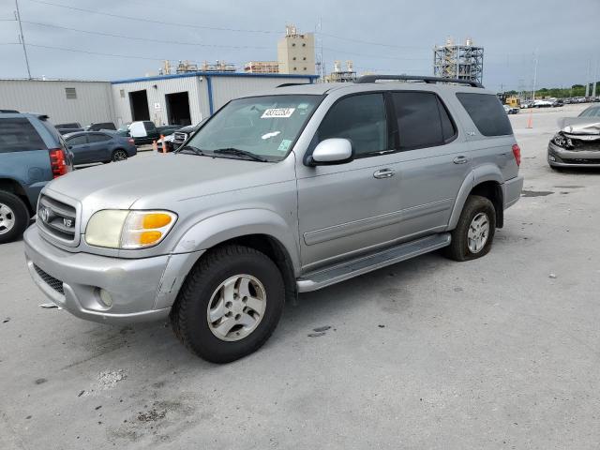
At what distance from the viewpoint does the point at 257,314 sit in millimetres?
3352

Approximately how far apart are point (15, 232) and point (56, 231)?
434 cm

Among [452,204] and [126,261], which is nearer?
[126,261]

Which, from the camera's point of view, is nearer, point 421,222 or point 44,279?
point 44,279

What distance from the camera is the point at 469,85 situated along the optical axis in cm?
546

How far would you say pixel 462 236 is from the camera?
16.6 feet

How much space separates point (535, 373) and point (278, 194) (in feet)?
6.55

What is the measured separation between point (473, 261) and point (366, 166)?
2.12m

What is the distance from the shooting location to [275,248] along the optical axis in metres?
3.45

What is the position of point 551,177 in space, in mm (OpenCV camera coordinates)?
(5600, -1053, 10867)

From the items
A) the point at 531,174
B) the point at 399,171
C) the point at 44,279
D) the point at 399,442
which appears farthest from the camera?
the point at 531,174

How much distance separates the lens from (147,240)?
280 centimetres

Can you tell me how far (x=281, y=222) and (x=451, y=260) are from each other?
8.72 ft

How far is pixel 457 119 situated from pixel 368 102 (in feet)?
4.04

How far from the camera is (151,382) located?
312 cm

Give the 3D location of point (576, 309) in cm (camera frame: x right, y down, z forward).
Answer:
(225, 69, 398)

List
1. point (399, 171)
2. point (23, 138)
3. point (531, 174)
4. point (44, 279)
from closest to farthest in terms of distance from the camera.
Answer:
point (44, 279) < point (399, 171) < point (23, 138) < point (531, 174)

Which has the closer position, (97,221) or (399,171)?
(97,221)

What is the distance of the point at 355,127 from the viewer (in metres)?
3.95

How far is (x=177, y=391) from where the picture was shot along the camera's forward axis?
118 inches

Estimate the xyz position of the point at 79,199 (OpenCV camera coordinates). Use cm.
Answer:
(-137, -16, 303)

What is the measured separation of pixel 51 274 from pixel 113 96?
3829cm

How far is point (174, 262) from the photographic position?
2852 mm
